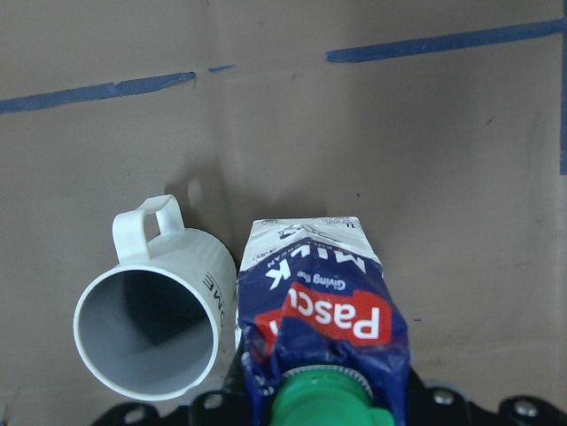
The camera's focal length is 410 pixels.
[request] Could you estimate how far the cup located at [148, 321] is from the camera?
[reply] 30.2 centimeters
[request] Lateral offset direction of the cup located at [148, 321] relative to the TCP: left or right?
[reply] left
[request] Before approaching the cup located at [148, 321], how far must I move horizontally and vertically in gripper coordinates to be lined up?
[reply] left by 11.3 centimeters, down by 3.7 centimeters
